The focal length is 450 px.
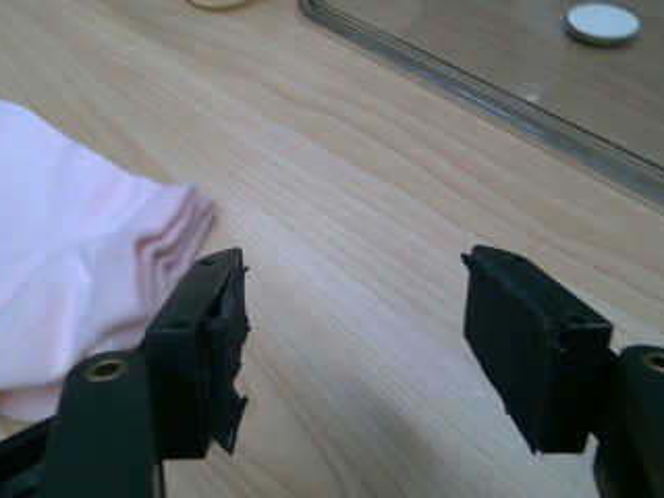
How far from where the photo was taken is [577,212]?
176 millimetres

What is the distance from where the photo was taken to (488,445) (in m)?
0.13

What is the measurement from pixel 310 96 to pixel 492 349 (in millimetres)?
168

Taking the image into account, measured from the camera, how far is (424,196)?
0.595 ft

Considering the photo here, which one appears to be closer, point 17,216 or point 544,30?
point 17,216

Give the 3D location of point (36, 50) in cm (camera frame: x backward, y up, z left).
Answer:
(-24.9, 11.2, 16.8)

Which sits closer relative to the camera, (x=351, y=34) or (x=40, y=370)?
(x=40, y=370)

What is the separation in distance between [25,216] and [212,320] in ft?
0.46

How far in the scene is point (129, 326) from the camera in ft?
0.47

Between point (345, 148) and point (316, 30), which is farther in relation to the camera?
point (316, 30)

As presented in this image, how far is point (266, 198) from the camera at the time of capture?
0.594ft

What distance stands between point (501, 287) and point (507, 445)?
6.7 cm

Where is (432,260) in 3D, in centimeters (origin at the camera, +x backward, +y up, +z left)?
(-16.3, -0.4, -3.6)

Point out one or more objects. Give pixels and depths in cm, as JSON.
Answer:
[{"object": "sock", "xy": [15, 250], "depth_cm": 16.2}]

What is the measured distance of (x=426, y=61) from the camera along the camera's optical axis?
23.7 centimetres

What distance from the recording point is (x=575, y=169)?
18.9 centimetres

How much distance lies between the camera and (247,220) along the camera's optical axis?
17.4cm

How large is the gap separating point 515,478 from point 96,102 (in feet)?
0.77
